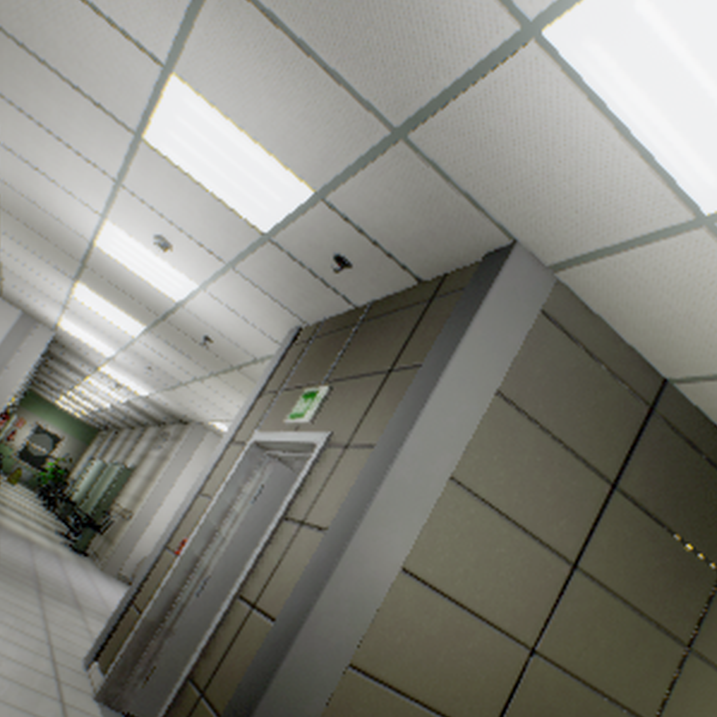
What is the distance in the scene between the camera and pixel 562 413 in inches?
156

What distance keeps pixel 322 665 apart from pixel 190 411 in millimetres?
11362

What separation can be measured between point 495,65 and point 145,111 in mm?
2605

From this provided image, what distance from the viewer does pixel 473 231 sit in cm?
404

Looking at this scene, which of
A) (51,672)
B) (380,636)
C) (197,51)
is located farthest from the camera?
(51,672)

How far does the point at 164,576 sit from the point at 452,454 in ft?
9.91

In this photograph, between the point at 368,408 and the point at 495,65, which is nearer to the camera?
the point at 495,65

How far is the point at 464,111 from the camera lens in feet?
10.9

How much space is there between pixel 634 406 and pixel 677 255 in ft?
3.59

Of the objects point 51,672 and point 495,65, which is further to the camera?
point 51,672

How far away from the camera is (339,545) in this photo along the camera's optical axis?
342cm

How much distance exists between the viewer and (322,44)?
3464mm

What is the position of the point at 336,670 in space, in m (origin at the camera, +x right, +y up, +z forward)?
(-0.10, -1.40, 3.28)

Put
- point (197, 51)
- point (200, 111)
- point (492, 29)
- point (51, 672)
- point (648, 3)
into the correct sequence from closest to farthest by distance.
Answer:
1. point (648, 3)
2. point (492, 29)
3. point (197, 51)
4. point (200, 111)
5. point (51, 672)

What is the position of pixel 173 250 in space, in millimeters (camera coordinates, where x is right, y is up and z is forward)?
(-1559, 870, 6823)

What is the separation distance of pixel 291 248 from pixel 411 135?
195cm

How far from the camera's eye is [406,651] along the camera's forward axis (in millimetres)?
3457

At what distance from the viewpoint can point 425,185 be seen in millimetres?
3930

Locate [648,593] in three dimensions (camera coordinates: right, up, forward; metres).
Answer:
(1.63, -1.32, 4.09)

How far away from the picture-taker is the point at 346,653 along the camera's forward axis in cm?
331

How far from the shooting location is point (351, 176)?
426 centimetres

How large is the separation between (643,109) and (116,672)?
4690 mm

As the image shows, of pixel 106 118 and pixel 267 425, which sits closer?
pixel 106 118
